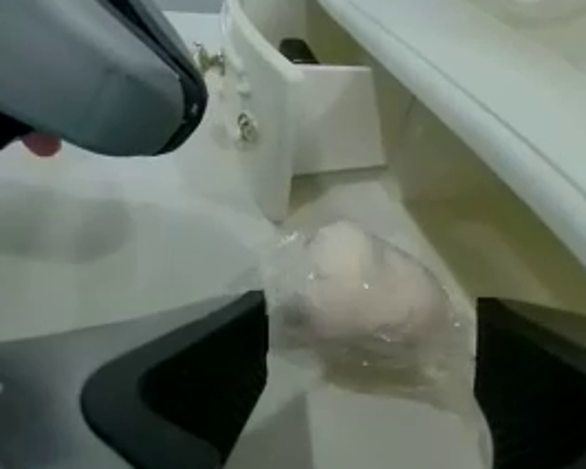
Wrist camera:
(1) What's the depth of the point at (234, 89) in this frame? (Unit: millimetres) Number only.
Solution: 143
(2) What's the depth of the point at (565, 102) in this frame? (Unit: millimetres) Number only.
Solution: 92
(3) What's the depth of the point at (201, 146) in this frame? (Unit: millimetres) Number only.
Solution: 190
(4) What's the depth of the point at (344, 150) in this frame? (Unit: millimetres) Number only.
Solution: 155
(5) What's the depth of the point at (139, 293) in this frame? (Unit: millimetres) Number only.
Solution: 135
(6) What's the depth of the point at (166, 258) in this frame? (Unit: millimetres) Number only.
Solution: 146
